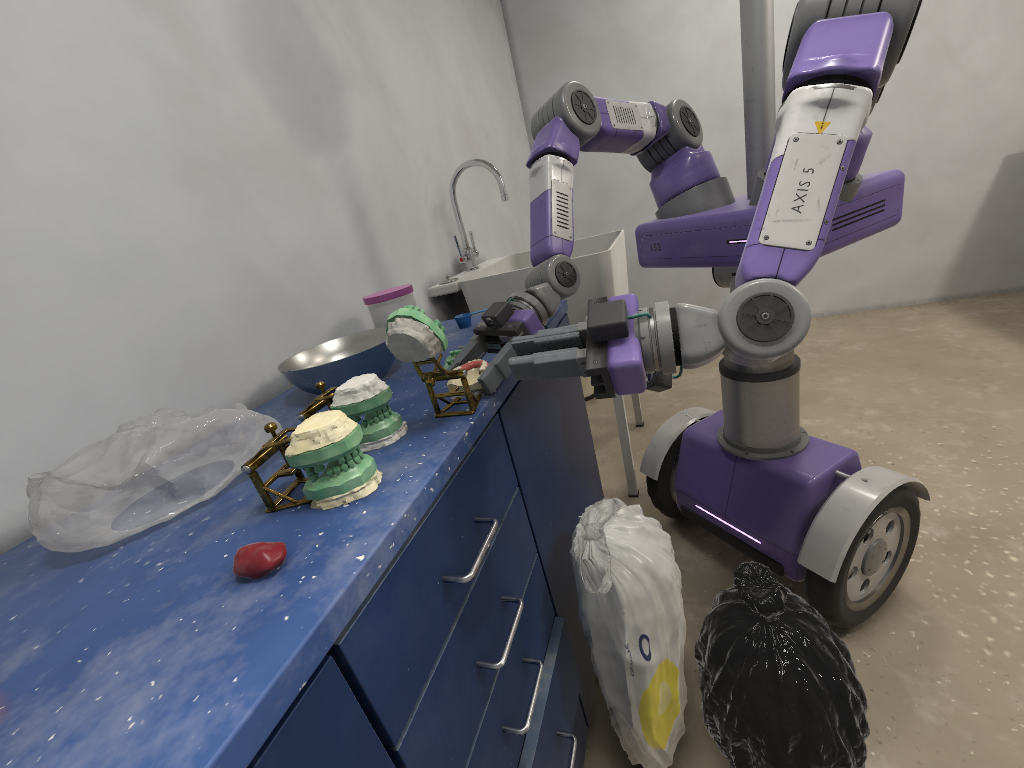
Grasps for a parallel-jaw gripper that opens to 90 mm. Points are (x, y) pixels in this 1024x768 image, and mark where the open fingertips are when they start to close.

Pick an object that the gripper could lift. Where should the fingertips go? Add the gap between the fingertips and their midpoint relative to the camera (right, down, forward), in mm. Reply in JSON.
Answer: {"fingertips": [[221, 570], [311, 553]], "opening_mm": 81, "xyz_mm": [-202, 146, 353]}

